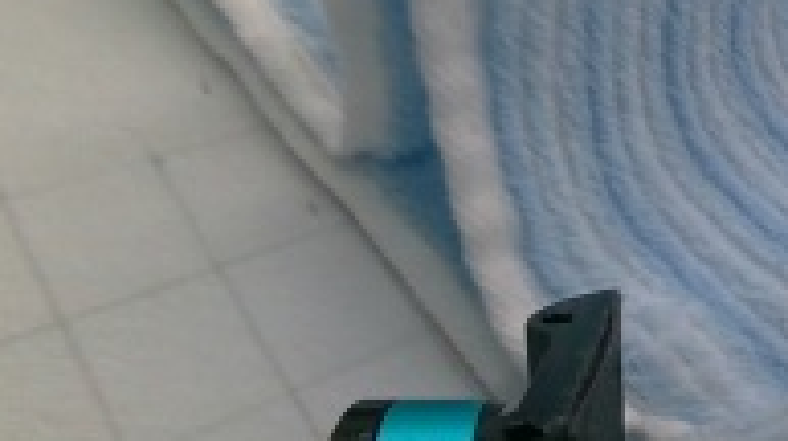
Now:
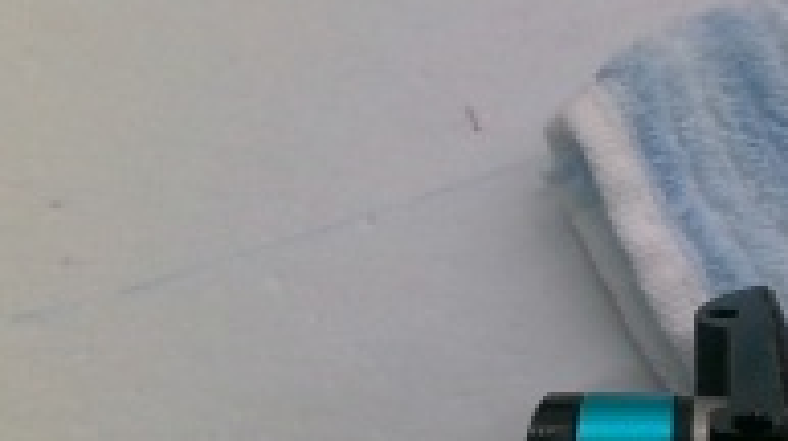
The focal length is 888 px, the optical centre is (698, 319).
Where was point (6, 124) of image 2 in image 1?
out of view
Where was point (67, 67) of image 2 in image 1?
out of view
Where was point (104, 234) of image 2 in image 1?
out of view
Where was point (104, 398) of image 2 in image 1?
out of view
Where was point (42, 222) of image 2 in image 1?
out of view
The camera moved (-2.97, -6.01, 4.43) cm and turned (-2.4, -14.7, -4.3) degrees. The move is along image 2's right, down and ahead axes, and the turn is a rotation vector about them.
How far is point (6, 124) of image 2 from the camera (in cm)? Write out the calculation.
Same point in image 1: out of view, so can't triangulate
Depth by eye ≈ 13.0 cm
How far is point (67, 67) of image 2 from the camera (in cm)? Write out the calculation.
Same point in image 1: out of view, so can't triangulate
Depth by eye ≈ 13.8 cm
